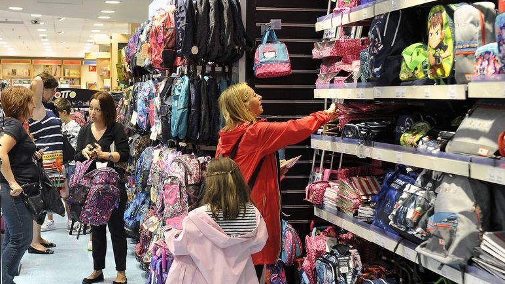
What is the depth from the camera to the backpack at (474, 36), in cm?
267.0
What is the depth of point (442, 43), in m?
2.896
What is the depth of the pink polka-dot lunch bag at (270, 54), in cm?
467.2
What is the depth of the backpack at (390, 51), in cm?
335.0
